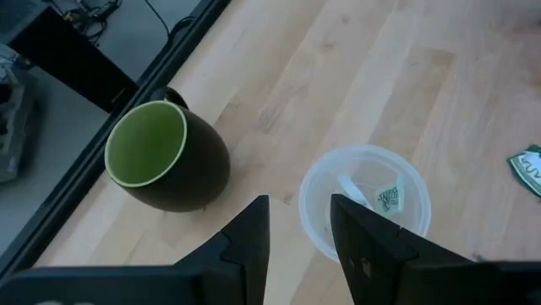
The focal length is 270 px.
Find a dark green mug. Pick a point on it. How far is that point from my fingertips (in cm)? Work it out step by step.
Where the fingertips would meet: pixel (298, 203), depth: about 11.0 cm
Dark green mug: pixel (170, 130), depth: about 27.6 cm
Forward = object depth - fingertip depth = 27.6 - 11.0 = 16.6 cm
Right of the fingertips: about -11.3 cm
Down from the fingertips: about -4.5 cm
Distance = sqrt(forward^2 + right^2 + down^2) = sqrt(16.6^2 + (-11.3)^2 + (-4.5)^2) = 20.6 cm
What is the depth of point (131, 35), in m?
2.032
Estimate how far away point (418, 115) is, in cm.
30.4
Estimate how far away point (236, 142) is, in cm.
34.4
